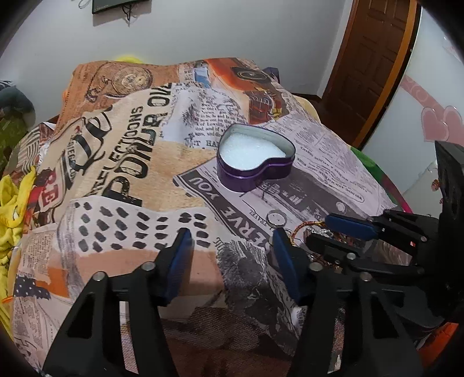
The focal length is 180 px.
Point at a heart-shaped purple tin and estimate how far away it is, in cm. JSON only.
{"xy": [240, 181], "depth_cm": 19.3}
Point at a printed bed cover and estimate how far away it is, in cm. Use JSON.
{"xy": [126, 174], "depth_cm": 15.5}
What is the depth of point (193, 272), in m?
0.112
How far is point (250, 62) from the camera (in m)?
0.625
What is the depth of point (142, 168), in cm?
17.5
